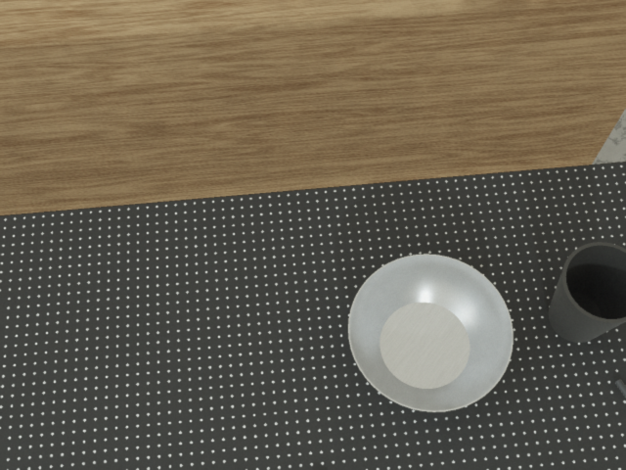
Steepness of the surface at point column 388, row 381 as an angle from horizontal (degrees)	48°
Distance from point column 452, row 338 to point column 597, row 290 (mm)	134 millimeters
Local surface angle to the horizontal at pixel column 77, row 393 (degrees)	0°
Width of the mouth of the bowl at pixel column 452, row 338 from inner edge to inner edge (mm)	133 millimeters
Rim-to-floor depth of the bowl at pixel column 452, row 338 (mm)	41 millimeters
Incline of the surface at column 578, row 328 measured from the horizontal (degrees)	83°
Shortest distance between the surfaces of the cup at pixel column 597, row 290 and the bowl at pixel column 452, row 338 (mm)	42 millimeters
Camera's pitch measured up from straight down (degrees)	25°
